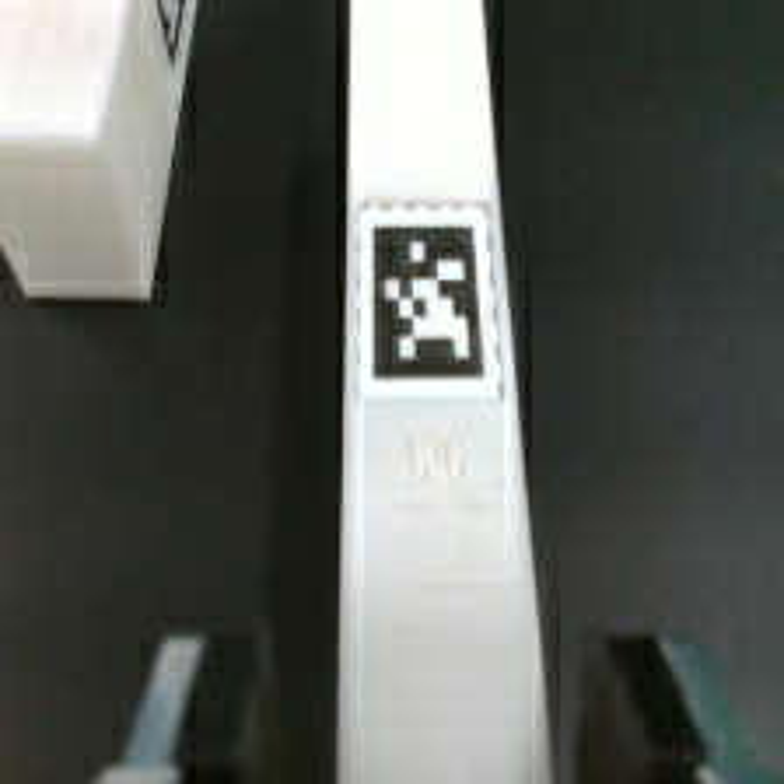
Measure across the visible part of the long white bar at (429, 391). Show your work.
Physical size ≈ 2.9 cm
Edges: (348, 391), (516, 391)
Apparent size = 516 − 348 = 168 px
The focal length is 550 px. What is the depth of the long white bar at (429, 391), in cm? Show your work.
Depth = focal length × physical size ÷ apparent size = 550 × 2.9 ÷ 168 = 9.5 cm
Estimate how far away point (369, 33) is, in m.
0.124
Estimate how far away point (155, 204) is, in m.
0.139
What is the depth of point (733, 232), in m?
0.149
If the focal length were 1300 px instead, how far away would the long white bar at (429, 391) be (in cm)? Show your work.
Depth = focal length × physical size ÷ apparent size = 1300 × 2.9 ÷ 168 = 22.4 cm
